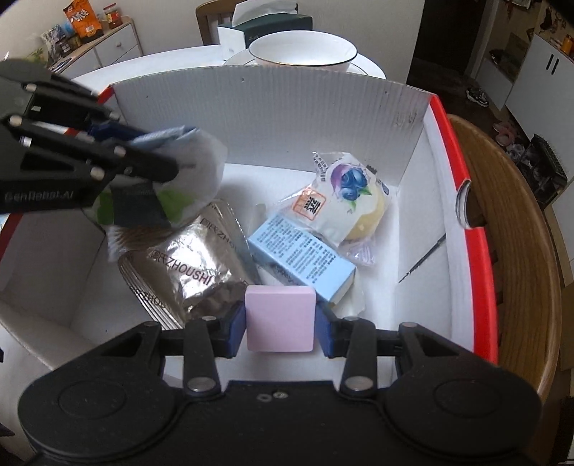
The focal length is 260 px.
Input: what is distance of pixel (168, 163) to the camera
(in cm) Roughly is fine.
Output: 15
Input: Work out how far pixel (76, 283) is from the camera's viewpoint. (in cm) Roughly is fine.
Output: 19
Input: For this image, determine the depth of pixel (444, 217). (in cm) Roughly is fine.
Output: 12
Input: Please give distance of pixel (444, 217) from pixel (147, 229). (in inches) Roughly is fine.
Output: 8
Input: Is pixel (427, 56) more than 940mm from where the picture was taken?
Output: Yep.
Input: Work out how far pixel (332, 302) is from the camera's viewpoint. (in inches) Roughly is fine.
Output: 6
